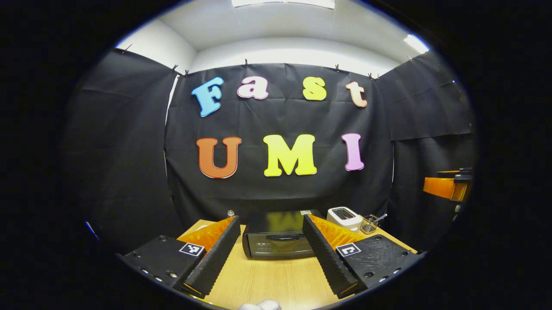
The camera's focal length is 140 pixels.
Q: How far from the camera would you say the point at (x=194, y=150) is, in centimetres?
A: It's about 78.2cm away.
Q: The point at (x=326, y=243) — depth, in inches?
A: I'd estimate 3.1in.
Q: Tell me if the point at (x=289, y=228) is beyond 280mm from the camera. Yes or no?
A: Yes
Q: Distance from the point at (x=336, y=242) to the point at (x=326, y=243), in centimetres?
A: About 0.8cm apart.
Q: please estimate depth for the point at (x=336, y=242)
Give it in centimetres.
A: Roughly 7.8cm from the viewpoint.
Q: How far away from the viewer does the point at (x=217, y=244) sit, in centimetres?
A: 7.9cm or so.
